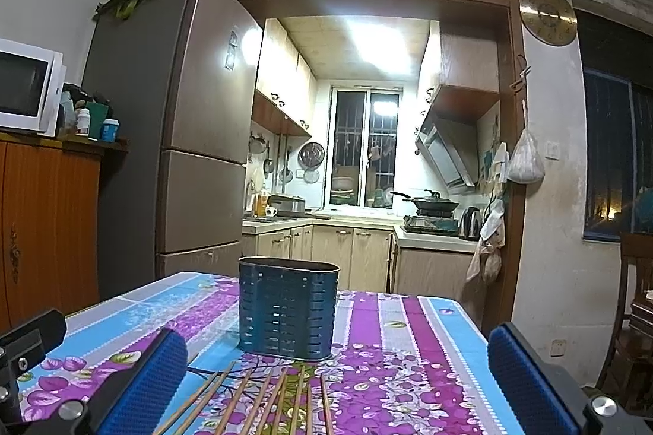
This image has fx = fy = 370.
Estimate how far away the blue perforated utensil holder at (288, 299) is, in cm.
55.7
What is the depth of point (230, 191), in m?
1.50
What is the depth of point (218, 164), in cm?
138.2
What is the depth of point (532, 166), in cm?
149.1
